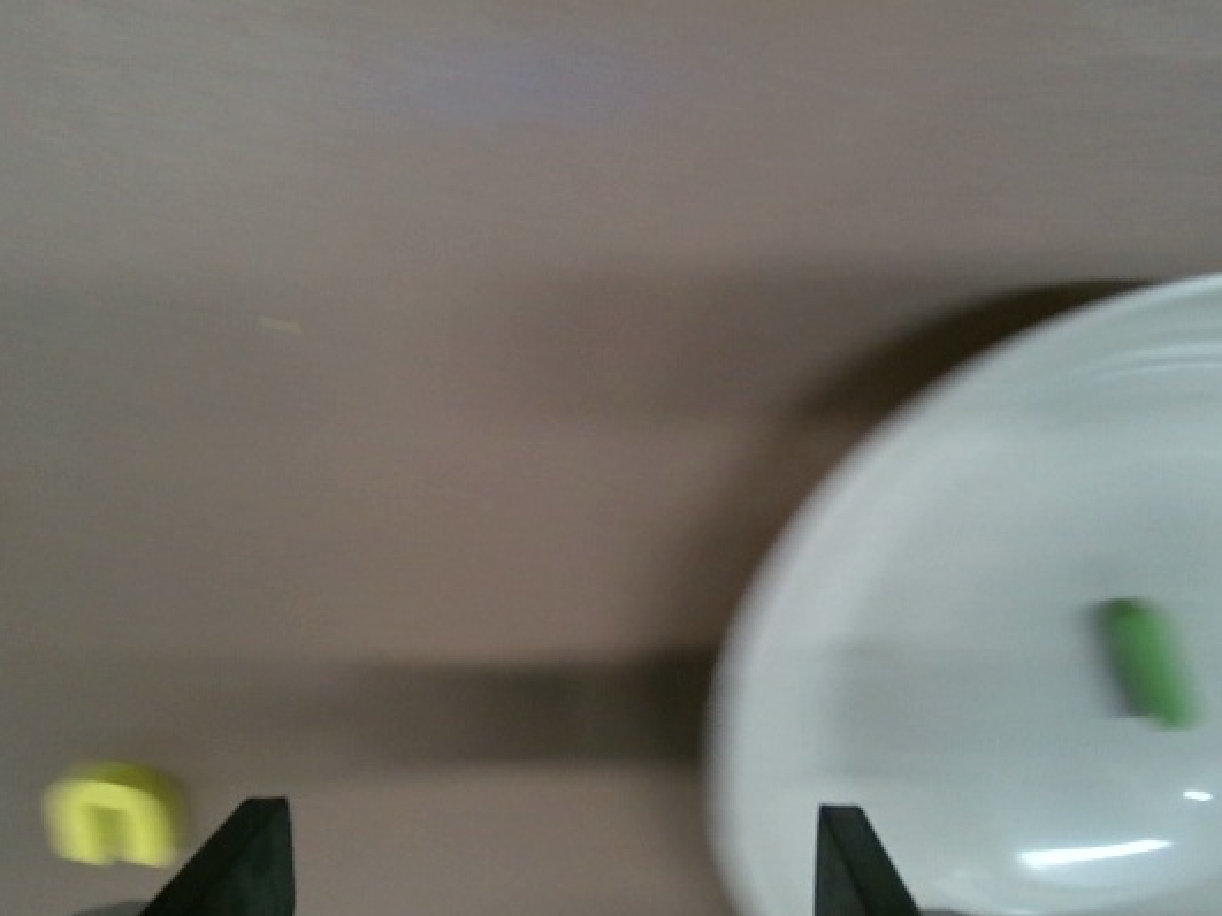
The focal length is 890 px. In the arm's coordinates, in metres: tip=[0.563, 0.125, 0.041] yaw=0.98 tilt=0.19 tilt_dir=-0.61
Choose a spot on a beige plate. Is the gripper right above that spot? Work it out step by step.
Beige plate: pixel (981, 521)
Where the gripper would land: (572, 695)
Error right in the image ≈ 0.089 m
Error up in the image ≈ 0.044 m
Image right, in the arm's axes = (cos(yaw), sin(yaw)) = (cos(0.98), sin(0.98)) = (0.557, 0.830)
Image up, in the arm's axes = (-sin(yaw), cos(yaw)) = (-0.830, 0.557)
Move = error right · image right + error up · image up = 0.089 · (0.557, 0.830) + 0.044 · (-0.830, 0.557) = (0.013, 0.098) m
Target = tip + move = (0.563, 0.125) + (0.013, 0.098) = (0.576, 0.223) m
Distance to move = √(0.013² + 0.098²) = 0.099 m
Lined up (within 0.02 m)? 0.099 ≥ 0.02, so no
